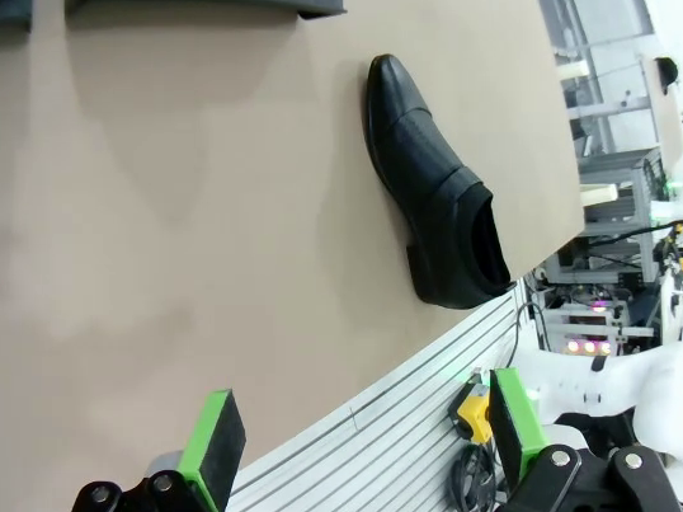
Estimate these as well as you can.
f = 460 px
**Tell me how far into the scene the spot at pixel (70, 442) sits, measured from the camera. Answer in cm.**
26.2 centimetres

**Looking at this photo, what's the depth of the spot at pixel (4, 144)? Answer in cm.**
23.9 centimetres

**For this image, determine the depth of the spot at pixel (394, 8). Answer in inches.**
19.2 inches

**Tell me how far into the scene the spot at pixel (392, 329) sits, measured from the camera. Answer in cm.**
47.2 centimetres

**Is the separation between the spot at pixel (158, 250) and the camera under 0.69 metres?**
yes

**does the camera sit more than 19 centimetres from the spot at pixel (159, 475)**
no

